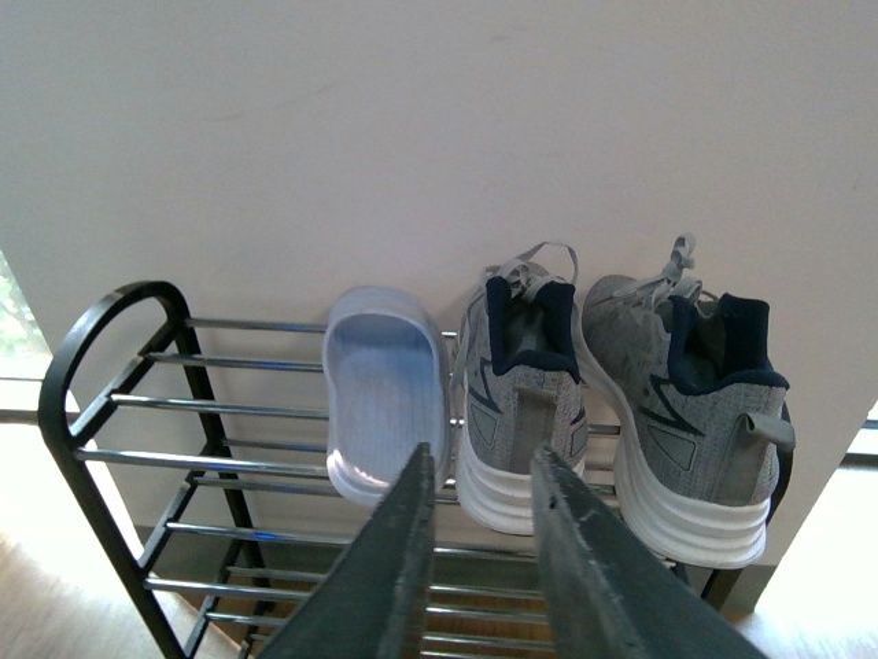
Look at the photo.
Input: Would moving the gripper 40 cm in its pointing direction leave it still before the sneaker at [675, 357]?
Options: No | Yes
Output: No
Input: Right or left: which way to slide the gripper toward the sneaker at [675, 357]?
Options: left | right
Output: right
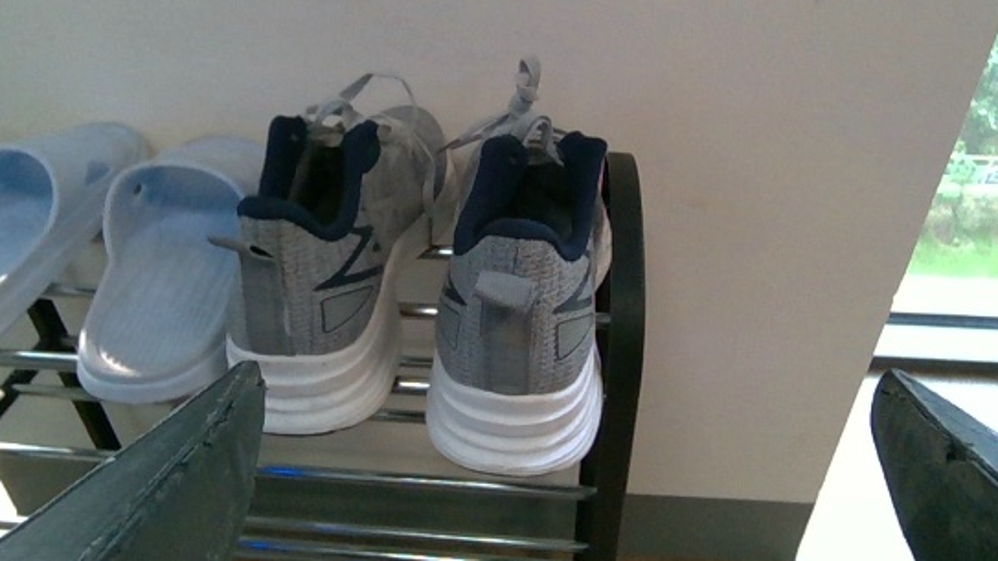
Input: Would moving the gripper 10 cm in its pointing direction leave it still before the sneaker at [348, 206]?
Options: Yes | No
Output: Yes
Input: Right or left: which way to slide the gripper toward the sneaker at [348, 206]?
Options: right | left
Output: left
